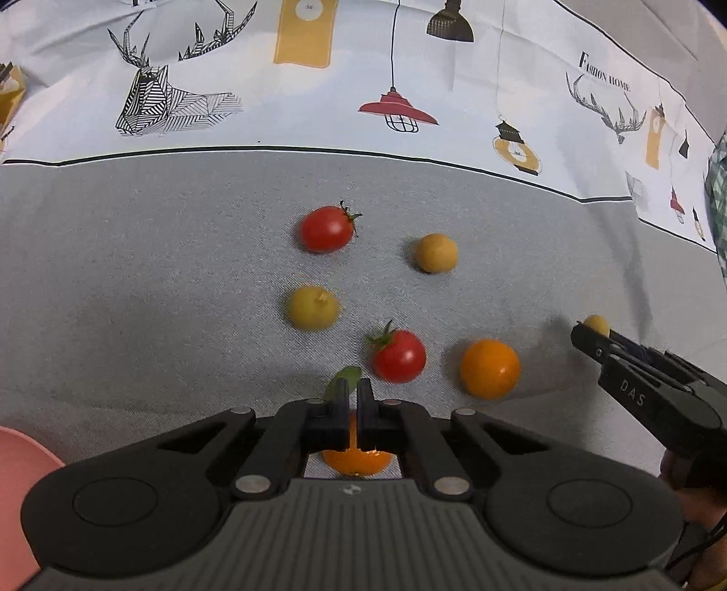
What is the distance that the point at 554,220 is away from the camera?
28.7 cm

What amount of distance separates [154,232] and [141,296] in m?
0.05

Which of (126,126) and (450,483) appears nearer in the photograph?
(450,483)

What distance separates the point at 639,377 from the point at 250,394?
0.22 metres

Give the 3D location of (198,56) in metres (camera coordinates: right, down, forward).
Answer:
(-0.163, -0.259, 0.253)

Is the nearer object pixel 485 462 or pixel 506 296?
pixel 485 462

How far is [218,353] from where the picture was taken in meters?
0.18

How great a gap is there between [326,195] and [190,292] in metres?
0.12

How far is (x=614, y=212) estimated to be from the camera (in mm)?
301

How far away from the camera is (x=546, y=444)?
7.1 cm

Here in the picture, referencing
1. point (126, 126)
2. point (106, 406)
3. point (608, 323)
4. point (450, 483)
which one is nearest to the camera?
point (450, 483)

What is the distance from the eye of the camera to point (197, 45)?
0.25 meters

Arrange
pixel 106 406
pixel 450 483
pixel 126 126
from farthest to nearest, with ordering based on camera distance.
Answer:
pixel 126 126 → pixel 106 406 → pixel 450 483

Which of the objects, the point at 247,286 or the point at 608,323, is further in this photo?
the point at 608,323

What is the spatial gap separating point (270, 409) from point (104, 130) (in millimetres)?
290

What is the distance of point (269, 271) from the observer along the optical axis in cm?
21.0

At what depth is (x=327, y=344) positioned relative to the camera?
0.658 ft

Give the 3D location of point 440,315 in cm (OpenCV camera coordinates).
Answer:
(5.8, 0.7, 22.3)

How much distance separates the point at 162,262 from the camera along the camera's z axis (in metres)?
0.20

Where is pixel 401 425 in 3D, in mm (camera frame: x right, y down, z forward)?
(14, 36, 96)

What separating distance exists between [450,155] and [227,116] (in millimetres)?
205

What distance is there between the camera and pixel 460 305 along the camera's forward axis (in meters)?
0.23

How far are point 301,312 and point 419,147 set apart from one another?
19.4cm
